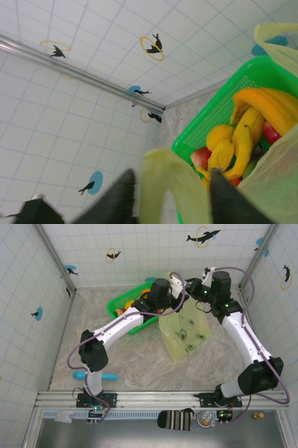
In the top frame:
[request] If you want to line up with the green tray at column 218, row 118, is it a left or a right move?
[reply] It's right for the green tray at column 218, row 118.
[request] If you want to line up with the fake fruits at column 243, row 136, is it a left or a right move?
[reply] It's right for the fake fruits at column 243, row 136.
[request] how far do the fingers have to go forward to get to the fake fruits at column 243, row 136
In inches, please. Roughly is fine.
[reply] 11 inches more.
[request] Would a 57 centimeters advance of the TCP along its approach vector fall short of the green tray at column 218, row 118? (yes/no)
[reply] no
